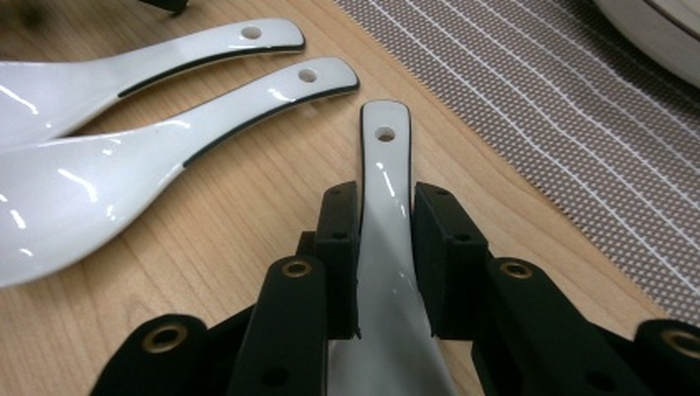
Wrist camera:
Prompt: The spot at pixel column 662, row 43 or the gripped spoon at column 383, row 205, farther from camera?
Response: The spot at pixel column 662, row 43.

Prompt: What's the distance from my viewpoint to the spot at pixel column 682, row 299 in cm?
Response: 10.8 centimetres.

Prompt: Which is the more faraway one, the spot at pixel column 141, row 147 or the spot at pixel column 393, row 368?
Response: The spot at pixel column 141, row 147.

Prompt: distance from camera to the spot at pixel column 616, row 146 in cm?
Response: 12.8 centimetres.

Prompt: Range to the spot at pixel column 185, row 212 in cm?
Response: 11.5 centimetres.

Prompt: Quick sanity check: the spot at pixel column 636, row 276 more than 20 centimetres out from the camera? (yes/no)
Response: No.

Prompt: So how far is the gripped spoon at column 383, row 205 from the spot at pixel column 141, row 147 in cm?
Response: 7.8 centimetres.

